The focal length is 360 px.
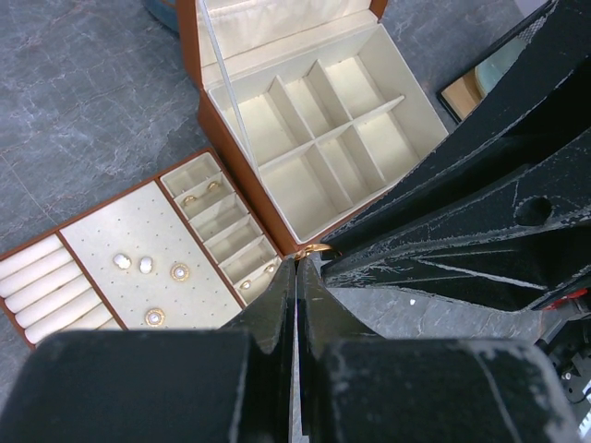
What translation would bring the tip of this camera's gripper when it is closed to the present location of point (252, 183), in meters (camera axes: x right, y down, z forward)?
(-0.043, -0.056, 0.189)

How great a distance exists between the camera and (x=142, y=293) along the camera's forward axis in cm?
31.2

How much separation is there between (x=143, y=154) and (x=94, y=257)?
0.111 meters

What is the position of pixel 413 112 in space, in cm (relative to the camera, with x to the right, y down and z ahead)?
(13.3, -13.2, 42.9)

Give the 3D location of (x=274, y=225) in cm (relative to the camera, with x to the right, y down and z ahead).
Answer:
(-2.5, 0.2, 34.3)

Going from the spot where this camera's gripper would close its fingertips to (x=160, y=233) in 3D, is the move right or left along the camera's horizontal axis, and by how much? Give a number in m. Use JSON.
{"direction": "left", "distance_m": 0.125}

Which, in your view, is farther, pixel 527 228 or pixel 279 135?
pixel 279 135

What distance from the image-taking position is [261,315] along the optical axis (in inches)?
3.54

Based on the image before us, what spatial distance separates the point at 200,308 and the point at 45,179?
0.182 m

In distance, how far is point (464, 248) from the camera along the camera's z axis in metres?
0.123

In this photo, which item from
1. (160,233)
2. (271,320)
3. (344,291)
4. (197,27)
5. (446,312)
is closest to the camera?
(271,320)

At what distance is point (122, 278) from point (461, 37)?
0.555 meters

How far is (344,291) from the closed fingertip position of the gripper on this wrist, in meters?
0.260

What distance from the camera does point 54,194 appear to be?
0.324 m

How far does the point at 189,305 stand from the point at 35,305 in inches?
4.68

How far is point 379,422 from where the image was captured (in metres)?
0.030

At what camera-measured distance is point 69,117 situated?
0.340m

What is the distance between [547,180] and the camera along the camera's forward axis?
9.3 centimetres

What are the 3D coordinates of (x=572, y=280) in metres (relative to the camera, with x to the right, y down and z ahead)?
(0.087, 0.018, 0.115)

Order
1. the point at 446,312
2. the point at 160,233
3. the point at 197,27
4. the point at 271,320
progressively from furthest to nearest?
the point at 446,312
the point at 160,233
the point at 197,27
the point at 271,320

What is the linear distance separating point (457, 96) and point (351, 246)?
17.06 inches

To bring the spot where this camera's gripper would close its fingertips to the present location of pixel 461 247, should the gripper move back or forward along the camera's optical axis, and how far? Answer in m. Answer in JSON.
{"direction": "back", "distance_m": 0.027}

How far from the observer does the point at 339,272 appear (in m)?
0.138

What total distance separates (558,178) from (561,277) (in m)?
0.044

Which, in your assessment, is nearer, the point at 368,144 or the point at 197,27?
the point at 197,27

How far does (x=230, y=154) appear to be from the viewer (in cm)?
34.5

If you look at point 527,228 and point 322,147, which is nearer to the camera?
point 527,228
